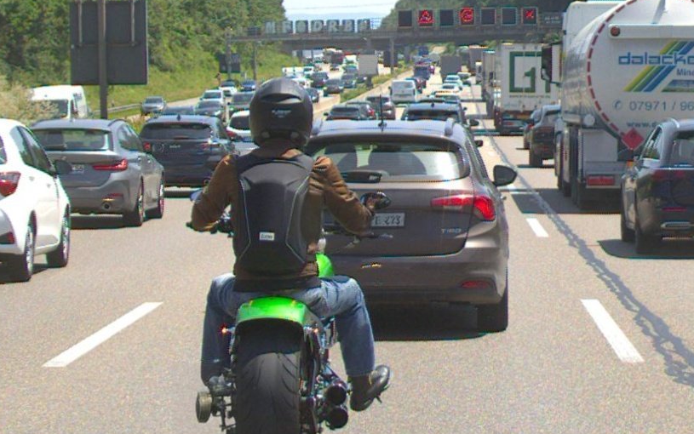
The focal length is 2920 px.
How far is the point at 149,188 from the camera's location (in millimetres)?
38237

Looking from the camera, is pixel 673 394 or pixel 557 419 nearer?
pixel 557 419

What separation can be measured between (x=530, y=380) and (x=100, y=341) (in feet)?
12.8

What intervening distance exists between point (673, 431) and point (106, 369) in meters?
4.57

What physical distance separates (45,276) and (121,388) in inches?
395

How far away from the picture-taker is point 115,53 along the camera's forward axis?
69.1 metres

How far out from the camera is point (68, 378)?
16.9 meters

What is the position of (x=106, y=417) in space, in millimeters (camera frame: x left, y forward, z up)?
(1208, 14789, -1001)

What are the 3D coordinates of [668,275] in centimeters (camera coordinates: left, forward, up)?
(-301, 2720, -54)

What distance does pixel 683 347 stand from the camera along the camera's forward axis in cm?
1899

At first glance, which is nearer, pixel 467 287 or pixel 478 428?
pixel 478 428

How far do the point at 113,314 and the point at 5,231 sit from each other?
3885mm

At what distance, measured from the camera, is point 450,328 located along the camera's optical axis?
20.6 meters

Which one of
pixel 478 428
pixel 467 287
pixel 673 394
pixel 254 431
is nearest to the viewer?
pixel 254 431

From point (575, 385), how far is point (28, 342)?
4.58 meters

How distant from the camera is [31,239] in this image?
2588cm

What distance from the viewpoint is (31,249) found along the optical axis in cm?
2580

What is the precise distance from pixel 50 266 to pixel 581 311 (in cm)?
574

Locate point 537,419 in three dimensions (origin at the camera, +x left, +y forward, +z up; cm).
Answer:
(-96, 1467, -101)

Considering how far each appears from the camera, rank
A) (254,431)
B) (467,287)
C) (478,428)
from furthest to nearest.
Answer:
(467,287) > (478,428) > (254,431)

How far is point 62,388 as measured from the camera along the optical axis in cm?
1636

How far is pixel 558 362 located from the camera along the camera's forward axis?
58.8 feet
